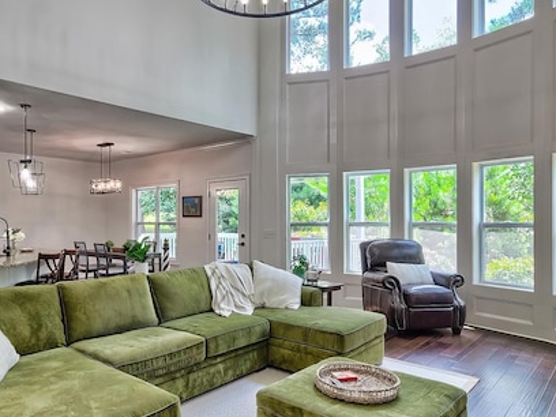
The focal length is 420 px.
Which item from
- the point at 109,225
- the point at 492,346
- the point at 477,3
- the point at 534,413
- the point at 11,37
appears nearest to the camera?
the point at 534,413

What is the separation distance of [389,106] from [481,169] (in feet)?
4.91

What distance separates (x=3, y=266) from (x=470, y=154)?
558 centimetres

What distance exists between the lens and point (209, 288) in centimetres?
397

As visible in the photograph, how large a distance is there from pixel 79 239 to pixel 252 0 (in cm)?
642

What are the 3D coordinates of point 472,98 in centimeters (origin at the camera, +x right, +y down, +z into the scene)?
(241, -138, 552)

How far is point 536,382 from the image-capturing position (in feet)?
12.1

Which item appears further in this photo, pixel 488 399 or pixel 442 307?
pixel 442 307

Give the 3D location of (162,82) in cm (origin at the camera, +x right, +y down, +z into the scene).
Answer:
(-150, -163, 529)

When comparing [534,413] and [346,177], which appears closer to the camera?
[534,413]

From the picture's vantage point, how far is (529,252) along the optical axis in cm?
514

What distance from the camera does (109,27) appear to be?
466 cm

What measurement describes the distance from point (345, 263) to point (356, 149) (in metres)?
1.73

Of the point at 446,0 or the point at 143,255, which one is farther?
the point at 446,0

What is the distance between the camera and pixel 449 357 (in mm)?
4255

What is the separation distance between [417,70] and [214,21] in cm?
296

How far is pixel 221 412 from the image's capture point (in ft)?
9.46

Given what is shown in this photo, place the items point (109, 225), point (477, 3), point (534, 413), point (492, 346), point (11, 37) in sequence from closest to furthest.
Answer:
point (534, 413)
point (11, 37)
point (492, 346)
point (477, 3)
point (109, 225)

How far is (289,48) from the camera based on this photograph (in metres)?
6.86

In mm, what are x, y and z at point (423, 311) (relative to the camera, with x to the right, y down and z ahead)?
(1626, 1171, 4912)

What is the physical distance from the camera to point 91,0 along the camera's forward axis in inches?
176

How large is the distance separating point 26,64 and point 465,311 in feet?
18.0

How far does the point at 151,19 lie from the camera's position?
513 centimetres
